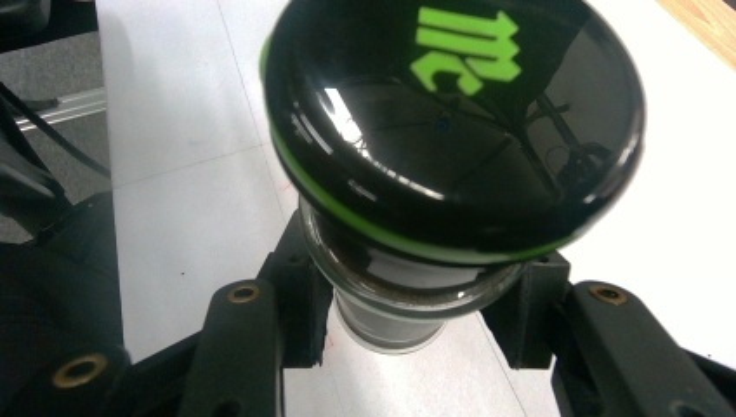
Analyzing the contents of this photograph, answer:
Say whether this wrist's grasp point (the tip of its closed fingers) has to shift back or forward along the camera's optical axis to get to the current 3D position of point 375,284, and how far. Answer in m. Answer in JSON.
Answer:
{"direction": "back", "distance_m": 0.042}

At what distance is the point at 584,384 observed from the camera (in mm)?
64

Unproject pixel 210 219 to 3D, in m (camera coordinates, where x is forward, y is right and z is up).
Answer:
(0.253, -0.105, -0.008)

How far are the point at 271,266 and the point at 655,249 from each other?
0.882 feet

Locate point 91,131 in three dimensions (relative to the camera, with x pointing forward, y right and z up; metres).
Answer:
(1.099, -0.811, 0.226)

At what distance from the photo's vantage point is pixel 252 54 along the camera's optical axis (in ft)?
1.056

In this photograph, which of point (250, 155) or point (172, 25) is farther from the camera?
point (172, 25)

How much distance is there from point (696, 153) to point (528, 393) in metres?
0.226

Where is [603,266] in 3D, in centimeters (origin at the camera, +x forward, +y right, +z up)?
(24.0, 15.1, -3.7)

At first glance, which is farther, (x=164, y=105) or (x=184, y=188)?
(x=164, y=105)

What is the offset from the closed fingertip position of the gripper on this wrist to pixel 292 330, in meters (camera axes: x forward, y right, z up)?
(-0.036, -0.024, -0.018)

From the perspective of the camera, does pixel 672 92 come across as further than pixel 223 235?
Yes

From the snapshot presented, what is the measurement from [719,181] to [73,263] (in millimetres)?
497

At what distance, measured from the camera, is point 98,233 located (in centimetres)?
33.3

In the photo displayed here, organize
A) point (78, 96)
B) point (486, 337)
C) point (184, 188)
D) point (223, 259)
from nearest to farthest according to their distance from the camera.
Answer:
point (486, 337), point (223, 259), point (184, 188), point (78, 96)

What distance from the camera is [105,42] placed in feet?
1.066

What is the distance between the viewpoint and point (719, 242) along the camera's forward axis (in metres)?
0.248

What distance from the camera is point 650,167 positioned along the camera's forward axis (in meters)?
0.275

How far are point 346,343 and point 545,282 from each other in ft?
0.537

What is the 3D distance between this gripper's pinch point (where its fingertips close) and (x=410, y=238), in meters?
0.064

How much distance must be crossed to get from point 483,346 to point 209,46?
0.319 meters

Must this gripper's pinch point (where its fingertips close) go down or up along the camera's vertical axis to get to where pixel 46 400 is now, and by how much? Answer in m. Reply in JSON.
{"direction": "down", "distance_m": 0.018}

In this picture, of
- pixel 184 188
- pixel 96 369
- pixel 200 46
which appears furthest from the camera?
pixel 200 46

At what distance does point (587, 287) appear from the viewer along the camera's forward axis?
7.1cm

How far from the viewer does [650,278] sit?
0.778 ft

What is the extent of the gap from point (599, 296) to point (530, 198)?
0.111 ft

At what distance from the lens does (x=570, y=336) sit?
0.069 m
